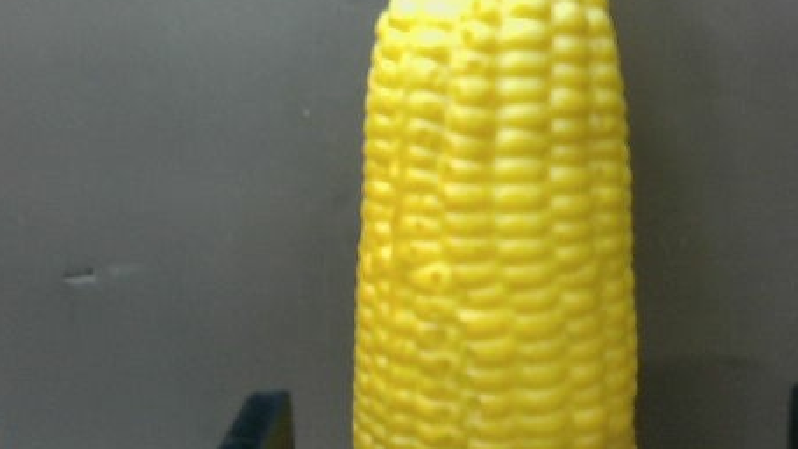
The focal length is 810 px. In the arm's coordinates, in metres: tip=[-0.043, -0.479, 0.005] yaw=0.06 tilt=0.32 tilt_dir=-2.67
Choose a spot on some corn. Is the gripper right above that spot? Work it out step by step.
Corn: at (495, 367)
Spot straight below the gripper: (541, 388)
Error right in the image ≈ 0.002 m
Error up in the image ≈ 0.030 m
Image right, in the arm's axes = (cos(yaw), sin(yaw)) = (cos(0.06), sin(0.06)) = (0.998, 0.060)
Image up, in the arm's axes = (-sin(yaw), cos(yaw)) = (-0.060, 0.998)
Move = error right · image right + error up · image up = 0.002 · (0.998, 0.060) + 0.030 · (-0.060, 0.998) = (0.000, 0.030) m
New position = tip + move = (-0.043, -0.479) + (0.000, 0.030) = (-0.043, -0.449) m
Distance to move = √(0.000² + 0.030²) = 0.030 m
Lined up (within 0.02 m)? 0.030 ≥ 0.02, so no
